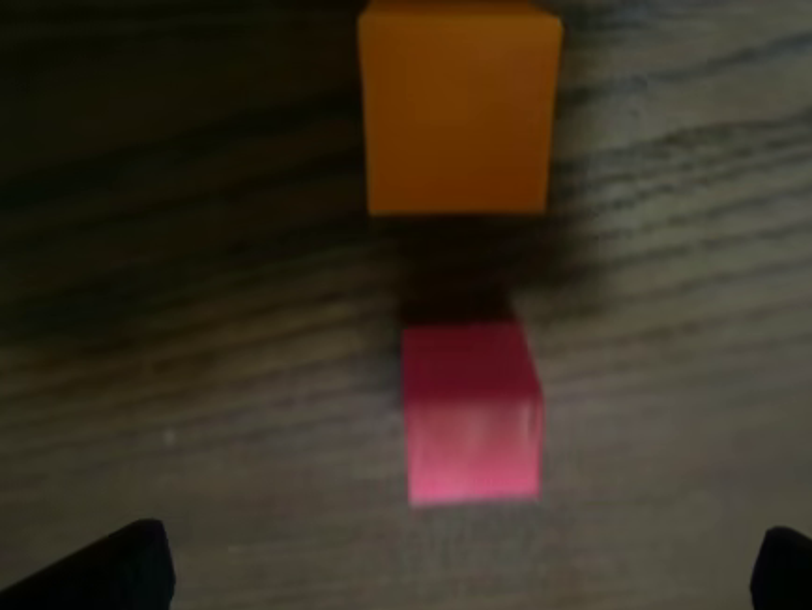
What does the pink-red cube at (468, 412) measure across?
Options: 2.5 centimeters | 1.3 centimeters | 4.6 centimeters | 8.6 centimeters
2.5 centimeters
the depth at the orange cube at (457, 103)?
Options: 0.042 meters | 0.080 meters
0.080 meters
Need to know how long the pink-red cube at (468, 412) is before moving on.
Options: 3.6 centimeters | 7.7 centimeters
3.6 centimeters
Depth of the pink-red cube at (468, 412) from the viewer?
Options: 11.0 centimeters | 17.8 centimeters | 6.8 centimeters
11.0 centimeters
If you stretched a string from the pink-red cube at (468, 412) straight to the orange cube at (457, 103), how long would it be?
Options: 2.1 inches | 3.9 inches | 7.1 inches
2.1 inches
